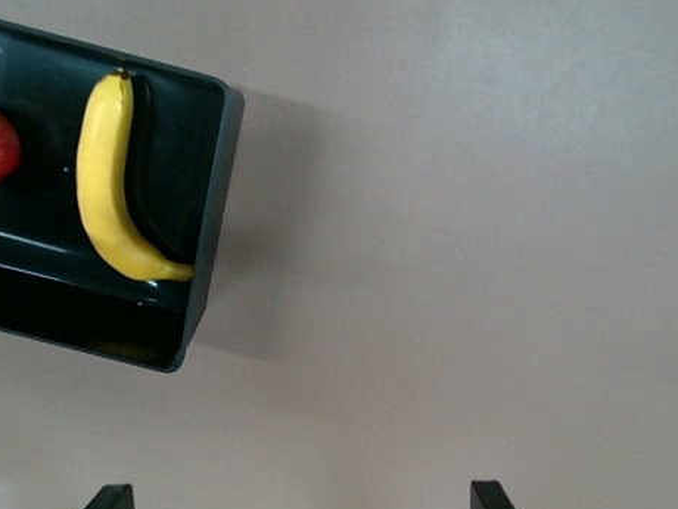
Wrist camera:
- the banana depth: 50 cm
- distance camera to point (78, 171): 49 cm
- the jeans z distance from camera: No jeans in view
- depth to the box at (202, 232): 44 cm
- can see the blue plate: No
